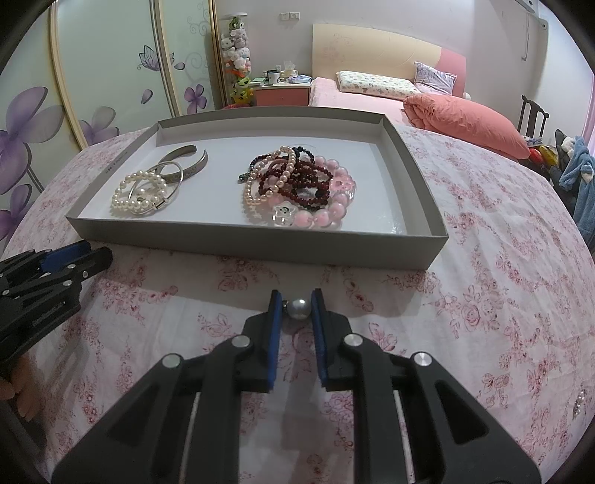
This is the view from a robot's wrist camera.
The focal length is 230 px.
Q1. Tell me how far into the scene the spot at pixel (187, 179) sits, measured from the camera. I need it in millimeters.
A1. 212 mm.

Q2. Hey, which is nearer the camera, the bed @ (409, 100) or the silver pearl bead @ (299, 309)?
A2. The silver pearl bead.

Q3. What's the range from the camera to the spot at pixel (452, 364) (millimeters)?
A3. 98 mm.

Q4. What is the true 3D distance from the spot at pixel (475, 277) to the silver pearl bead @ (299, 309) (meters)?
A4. 0.136 m.

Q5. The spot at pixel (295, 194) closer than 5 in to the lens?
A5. No.

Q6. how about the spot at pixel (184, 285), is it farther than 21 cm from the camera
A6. No.

